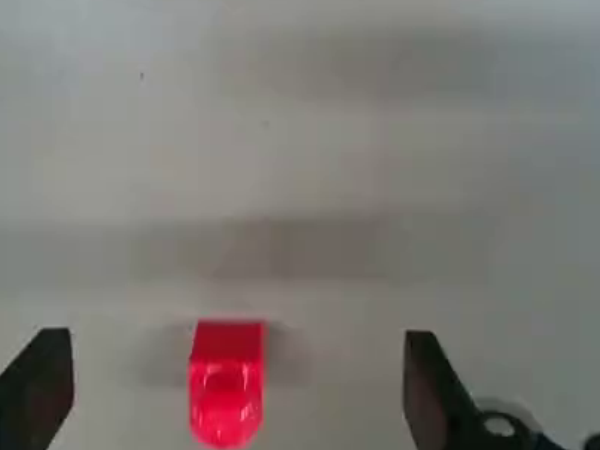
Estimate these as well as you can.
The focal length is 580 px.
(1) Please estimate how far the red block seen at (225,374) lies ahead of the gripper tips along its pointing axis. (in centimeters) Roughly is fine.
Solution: 8cm.
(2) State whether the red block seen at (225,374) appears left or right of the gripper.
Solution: Left.
